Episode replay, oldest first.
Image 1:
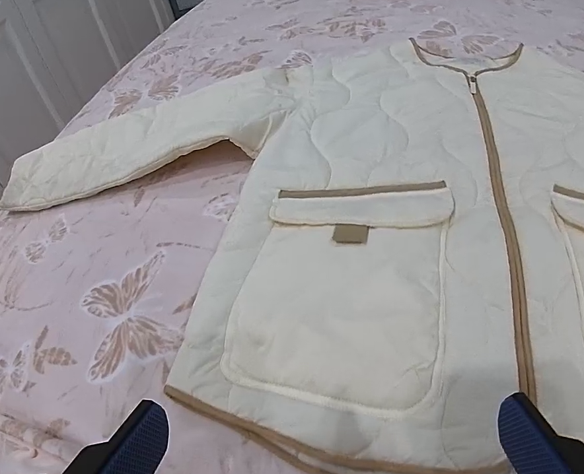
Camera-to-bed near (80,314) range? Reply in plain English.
The range from the camera to the bed near (80,314) is 35.7 cm.
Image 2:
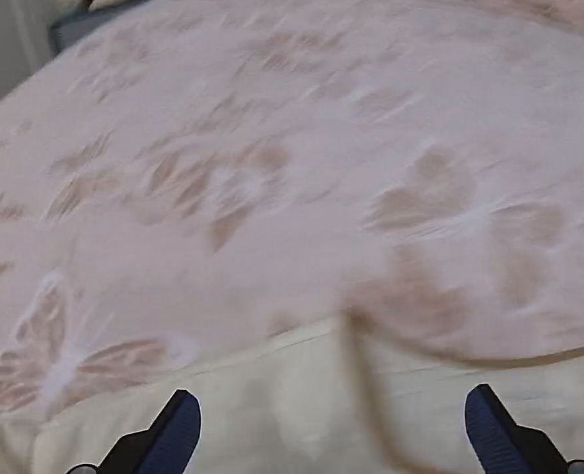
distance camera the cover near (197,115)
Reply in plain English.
The depth at the cover near (197,115) is 37.4 cm.
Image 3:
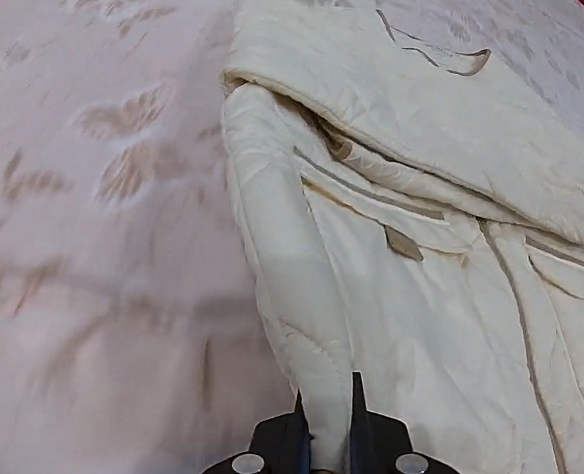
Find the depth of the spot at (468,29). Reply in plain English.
The z-distance from the camera to the spot at (468,29) is 59.4 cm.
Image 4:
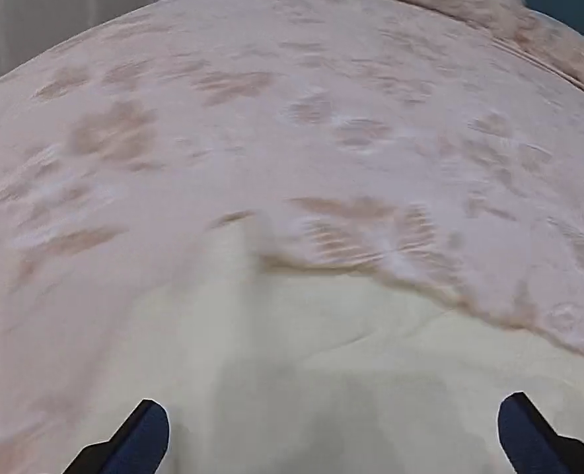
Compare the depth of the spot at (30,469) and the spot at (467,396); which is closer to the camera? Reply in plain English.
Depth-wise, of the spot at (30,469) and the spot at (467,396), the nearer is the spot at (30,469).
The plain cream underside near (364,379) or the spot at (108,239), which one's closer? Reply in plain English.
For the spot at (108,239) versus the plain cream underside near (364,379), closer to the camera is the plain cream underside near (364,379).
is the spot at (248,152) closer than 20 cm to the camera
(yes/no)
No
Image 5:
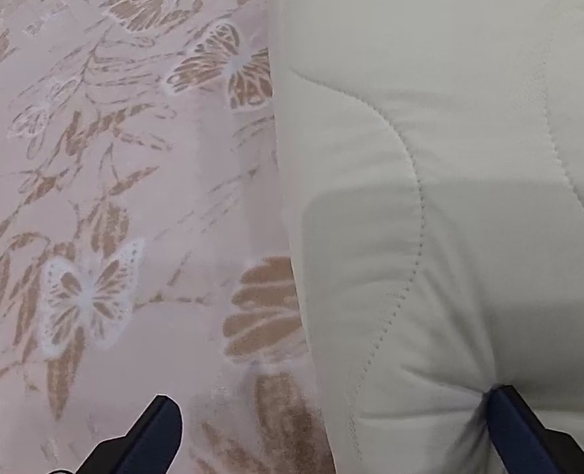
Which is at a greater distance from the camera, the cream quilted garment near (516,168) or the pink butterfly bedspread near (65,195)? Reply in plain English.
From the camera's viewpoint, the farther of the cream quilted garment near (516,168) and the pink butterfly bedspread near (65,195) is the pink butterfly bedspread.
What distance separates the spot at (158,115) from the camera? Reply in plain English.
The spot at (158,115) is at a depth of 24.2 cm.
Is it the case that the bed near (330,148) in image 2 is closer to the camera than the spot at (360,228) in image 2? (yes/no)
No
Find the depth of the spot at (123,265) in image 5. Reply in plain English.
The spot at (123,265) in image 5 appears at a camera distance of 19.4 cm.
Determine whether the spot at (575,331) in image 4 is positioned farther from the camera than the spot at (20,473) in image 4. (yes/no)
Yes
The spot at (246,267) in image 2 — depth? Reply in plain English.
The image puts the spot at (246,267) in image 2 at a depth of 23.4 cm.
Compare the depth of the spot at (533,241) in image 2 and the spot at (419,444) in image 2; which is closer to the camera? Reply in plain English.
Checking the spot at (533,241) in image 2 against the spot at (419,444) in image 2, the one with less depth is the spot at (419,444) in image 2.
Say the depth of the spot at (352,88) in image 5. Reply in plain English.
The spot at (352,88) in image 5 has a depth from the camera of 11.0 cm.
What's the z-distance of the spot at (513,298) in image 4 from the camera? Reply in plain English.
The spot at (513,298) in image 4 sits 29.4 cm from the camera.
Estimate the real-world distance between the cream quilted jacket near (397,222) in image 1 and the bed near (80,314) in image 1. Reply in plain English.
In the real scene, the cream quilted jacket near (397,222) in image 1 and the bed near (80,314) in image 1 are separated by 30.9 cm, point to point.
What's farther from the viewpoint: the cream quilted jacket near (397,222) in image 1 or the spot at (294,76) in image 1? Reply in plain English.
Given the cream quilted jacket near (397,222) in image 1 and the spot at (294,76) in image 1, the farther one from the lens is the spot at (294,76) in image 1.
